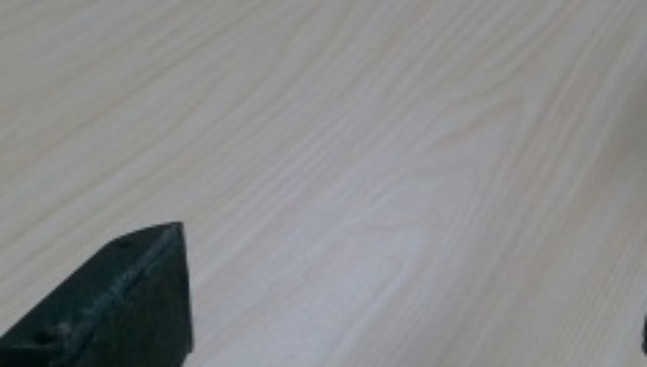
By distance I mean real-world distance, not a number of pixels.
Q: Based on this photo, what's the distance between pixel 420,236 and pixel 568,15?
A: 20.4 cm
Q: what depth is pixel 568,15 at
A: 37.0 cm
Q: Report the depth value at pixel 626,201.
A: 27.4 cm
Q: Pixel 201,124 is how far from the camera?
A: 30.5 cm
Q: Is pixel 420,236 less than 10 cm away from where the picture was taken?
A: no
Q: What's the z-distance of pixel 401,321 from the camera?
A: 23.3 cm
